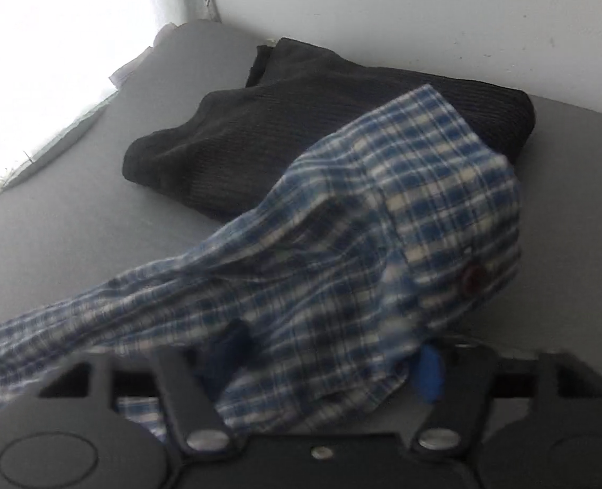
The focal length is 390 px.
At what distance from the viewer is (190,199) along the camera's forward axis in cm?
24.0

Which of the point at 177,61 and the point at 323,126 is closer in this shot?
the point at 323,126

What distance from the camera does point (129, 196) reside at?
0.954 ft

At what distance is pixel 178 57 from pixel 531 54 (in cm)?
39.0

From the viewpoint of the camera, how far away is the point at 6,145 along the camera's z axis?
36.9 cm

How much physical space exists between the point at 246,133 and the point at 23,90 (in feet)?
1.13

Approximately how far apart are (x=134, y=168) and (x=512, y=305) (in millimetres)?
267

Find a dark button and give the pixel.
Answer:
(472, 278)

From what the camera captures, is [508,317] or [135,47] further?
[135,47]

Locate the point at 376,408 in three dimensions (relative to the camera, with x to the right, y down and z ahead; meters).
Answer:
(0.026, 0.058, 0.128)

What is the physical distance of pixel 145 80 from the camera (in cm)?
43.4

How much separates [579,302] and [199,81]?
1.281ft

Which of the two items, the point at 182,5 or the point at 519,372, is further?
the point at 182,5

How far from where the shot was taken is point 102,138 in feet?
1.27

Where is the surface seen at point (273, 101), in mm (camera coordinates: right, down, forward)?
(-19, -94, 250)

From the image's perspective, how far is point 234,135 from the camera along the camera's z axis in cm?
24.0

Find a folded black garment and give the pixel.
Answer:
(319, 127)

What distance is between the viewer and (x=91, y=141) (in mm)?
395

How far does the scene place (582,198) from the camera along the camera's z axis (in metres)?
0.17
